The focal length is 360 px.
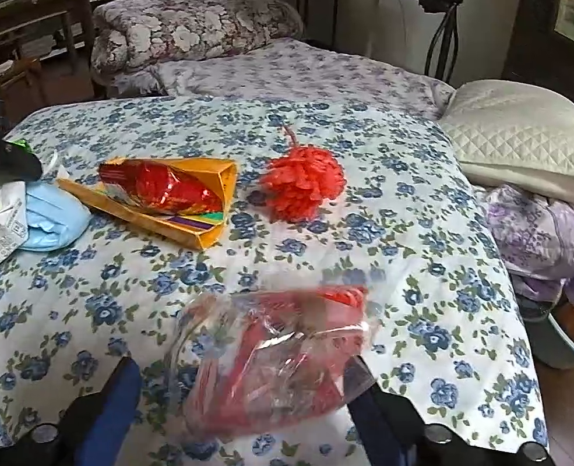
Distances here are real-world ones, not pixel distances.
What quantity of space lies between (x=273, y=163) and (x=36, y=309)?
0.157 m

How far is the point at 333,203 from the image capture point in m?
0.239

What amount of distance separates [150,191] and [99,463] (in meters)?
0.129

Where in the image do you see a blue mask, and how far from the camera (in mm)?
(56, 218), 177 mm

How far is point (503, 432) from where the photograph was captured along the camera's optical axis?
125 millimetres

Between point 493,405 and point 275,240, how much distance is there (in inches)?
5.84

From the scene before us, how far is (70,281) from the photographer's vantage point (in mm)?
173

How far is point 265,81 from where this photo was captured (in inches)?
38.50

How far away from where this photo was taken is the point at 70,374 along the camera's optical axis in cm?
13.2

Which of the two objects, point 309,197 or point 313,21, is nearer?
point 309,197

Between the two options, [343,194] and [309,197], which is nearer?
[309,197]

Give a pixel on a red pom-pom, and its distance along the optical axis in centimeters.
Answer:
(306, 180), 19.5 centimeters

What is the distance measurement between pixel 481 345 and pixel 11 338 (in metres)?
0.246

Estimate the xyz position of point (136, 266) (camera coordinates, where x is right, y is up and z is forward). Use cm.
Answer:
(-8.2, -1.8, 18.5)

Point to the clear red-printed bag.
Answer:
(277,352)

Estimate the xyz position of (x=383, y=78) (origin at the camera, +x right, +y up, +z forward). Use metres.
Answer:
(0.322, 0.501, 1.064)

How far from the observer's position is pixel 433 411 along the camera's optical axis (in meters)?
0.134

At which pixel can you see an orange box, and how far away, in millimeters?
(178, 201), 183 millimeters

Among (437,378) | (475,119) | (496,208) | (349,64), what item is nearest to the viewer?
(437,378)

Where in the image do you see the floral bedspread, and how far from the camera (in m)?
[137, 294], 0.171 m

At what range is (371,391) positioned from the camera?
0.300 feet

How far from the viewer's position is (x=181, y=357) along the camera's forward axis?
146 millimetres
